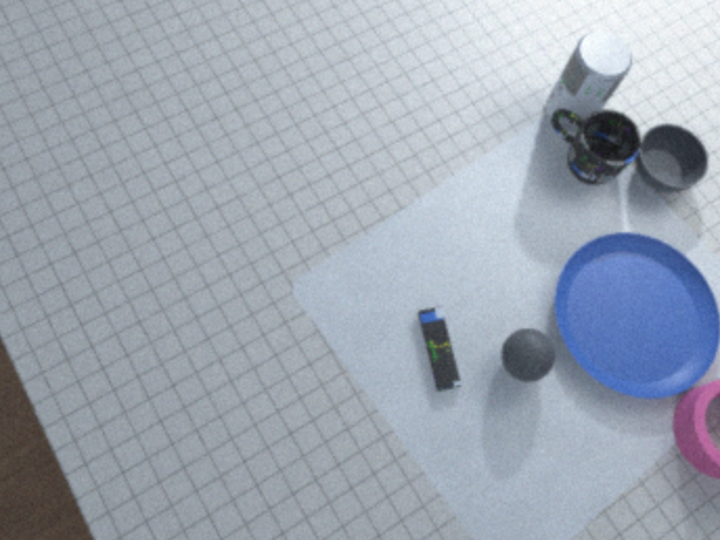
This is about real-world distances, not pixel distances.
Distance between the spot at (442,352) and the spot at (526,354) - 9.1 centimetres
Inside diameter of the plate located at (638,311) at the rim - 19.0 centimetres
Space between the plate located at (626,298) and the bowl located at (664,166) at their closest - 5.9 centimetres
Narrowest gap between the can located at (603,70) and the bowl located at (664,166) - 5.8 centimetres
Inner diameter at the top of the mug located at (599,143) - 6.8 centimetres
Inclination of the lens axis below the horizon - 70°
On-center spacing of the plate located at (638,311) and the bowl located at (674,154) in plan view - 19.6 centimetres
